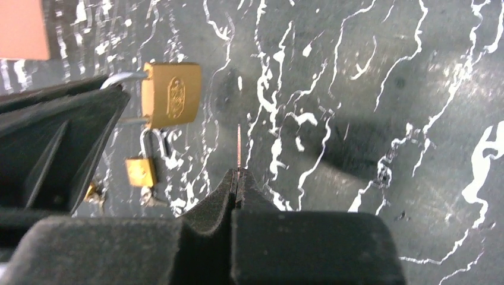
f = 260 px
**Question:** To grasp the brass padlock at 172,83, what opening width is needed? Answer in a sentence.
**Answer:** For the brass padlock at 172,83, the width is 0.040m.

